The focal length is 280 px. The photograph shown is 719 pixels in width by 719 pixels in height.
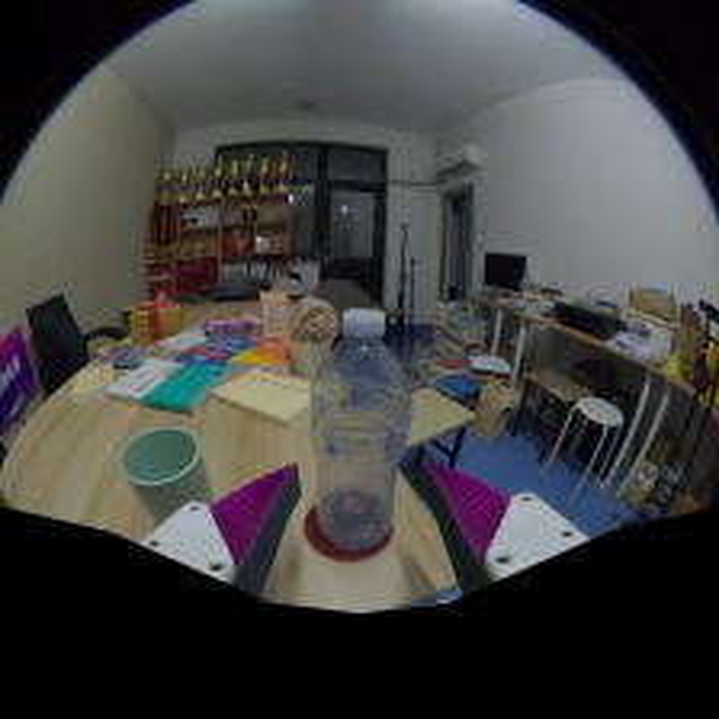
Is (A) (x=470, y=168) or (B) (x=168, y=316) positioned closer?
(B) (x=168, y=316)

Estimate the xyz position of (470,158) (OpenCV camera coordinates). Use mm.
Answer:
(1204, -2199, 2325)

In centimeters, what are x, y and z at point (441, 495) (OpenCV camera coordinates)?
(3.7, 6.4, 11.5)

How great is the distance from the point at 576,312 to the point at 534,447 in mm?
918

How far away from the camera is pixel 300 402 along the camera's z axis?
18.71 inches

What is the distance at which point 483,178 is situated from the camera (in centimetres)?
240.5

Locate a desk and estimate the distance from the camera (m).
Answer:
(595, 338), 1.176 m

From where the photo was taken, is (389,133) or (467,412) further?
(389,133)

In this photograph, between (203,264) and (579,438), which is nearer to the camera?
(579,438)

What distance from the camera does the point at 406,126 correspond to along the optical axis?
2.882 metres

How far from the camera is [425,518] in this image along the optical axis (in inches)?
10.31

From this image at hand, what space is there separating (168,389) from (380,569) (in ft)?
1.656

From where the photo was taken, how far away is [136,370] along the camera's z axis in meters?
0.538

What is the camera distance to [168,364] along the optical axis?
1.939 ft

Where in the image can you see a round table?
(81, 450)

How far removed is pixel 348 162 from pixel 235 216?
64.44 inches

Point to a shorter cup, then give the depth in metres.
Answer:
(165,470), 0.211 metres

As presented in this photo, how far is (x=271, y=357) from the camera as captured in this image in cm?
67.4

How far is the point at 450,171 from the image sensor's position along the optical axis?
2.923m

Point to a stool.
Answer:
[598,412]

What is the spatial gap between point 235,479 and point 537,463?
173.2 centimetres
